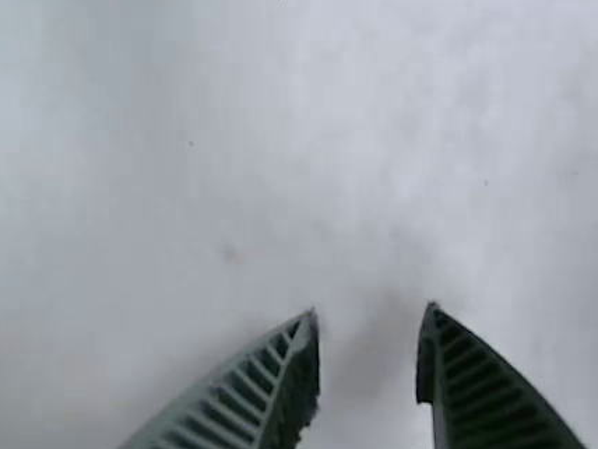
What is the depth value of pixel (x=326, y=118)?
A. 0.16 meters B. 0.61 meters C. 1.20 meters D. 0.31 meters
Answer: A. 0.16 meters
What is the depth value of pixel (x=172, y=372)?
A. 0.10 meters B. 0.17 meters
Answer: B. 0.17 meters
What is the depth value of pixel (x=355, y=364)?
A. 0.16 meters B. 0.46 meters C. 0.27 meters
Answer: A. 0.16 meters
